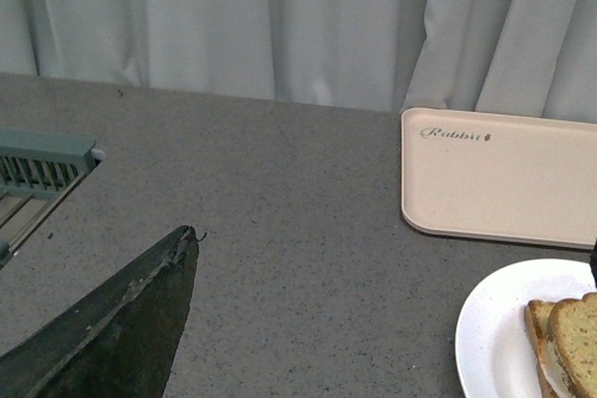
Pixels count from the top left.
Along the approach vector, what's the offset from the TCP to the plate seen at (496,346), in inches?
about 6.8 inches
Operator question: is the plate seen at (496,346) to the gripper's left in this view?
no
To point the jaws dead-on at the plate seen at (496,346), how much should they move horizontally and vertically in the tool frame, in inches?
right: 4.3 inches; down: 10.0 inches
